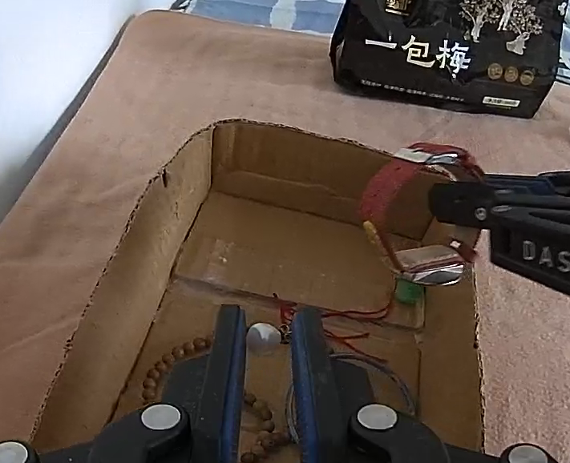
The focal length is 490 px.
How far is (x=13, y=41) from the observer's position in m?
0.31

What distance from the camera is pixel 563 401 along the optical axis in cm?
26.1

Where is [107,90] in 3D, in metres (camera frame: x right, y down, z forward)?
(-0.165, -0.130, 0.425)

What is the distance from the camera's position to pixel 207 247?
1.007 ft

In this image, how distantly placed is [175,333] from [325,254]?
0.356 feet

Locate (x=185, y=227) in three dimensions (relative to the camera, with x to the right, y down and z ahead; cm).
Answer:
(-6.3, -0.3, 30.8)

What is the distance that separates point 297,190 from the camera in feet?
1.08

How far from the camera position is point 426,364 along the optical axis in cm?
26.4

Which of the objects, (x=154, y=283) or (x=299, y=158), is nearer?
(x=154, y=283)

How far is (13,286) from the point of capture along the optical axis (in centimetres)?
27.1

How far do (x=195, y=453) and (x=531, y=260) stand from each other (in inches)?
3.91

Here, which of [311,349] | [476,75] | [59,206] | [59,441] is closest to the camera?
[311,349]

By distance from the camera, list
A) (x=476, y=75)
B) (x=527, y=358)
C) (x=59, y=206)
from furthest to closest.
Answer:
(x=476, y=75) > (x=59, y=206) > (x=527, y=358)

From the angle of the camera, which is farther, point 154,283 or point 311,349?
point 154,283

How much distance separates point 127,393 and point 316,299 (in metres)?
0.12

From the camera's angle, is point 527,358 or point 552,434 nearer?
point 552,434

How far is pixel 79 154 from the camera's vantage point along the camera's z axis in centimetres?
36.1

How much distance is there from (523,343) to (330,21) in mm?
491

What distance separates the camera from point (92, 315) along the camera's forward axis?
0.681 ft

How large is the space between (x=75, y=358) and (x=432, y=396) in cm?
17.7

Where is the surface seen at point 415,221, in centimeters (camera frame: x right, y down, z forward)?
(8.8, -0.6, 32.4)

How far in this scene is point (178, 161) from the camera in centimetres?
28.0

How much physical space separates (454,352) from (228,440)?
0.612 feet
